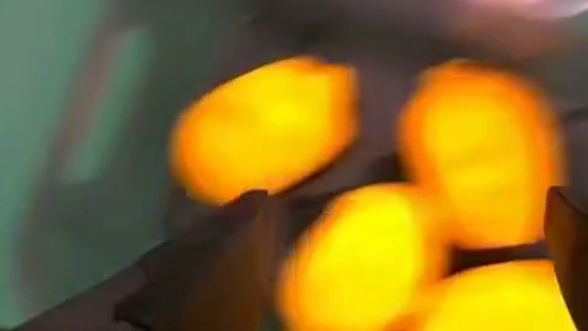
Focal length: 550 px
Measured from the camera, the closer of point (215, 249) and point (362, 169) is point (215, 249).
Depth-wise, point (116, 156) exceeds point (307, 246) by 0.058 m.
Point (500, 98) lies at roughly 0.198 m from the camera.
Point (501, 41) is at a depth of 0.228 m.
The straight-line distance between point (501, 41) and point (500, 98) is 0.043 m.
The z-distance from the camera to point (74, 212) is 0.276 m.
